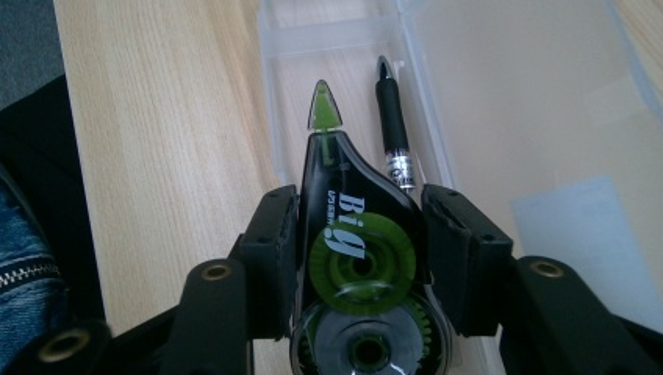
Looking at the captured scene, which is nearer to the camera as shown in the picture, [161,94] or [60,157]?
[161,94]

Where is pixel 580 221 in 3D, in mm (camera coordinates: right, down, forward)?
(121, 16, 163)

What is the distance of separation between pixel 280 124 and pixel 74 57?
0.401 ft

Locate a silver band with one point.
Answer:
[399,166]

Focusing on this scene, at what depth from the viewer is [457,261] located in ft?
0.229

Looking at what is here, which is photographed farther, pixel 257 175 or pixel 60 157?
pixel 60 157

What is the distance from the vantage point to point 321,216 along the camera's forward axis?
0.083 metres

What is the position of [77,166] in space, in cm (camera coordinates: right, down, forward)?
(-17.7, -1.5, 23.5)

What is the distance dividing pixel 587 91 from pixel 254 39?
183 mm

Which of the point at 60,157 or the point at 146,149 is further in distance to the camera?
the point at 60,157

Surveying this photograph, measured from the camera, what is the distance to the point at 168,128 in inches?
6.85

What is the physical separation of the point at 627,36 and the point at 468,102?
0.103 metres

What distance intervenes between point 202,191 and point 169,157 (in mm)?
26

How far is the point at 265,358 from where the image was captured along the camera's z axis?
144 mm

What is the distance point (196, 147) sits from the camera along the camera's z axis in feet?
0.562

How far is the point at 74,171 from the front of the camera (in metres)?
0.234

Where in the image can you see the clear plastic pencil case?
[548, 117]

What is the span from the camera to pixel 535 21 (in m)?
0.193

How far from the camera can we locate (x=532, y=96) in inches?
7.09
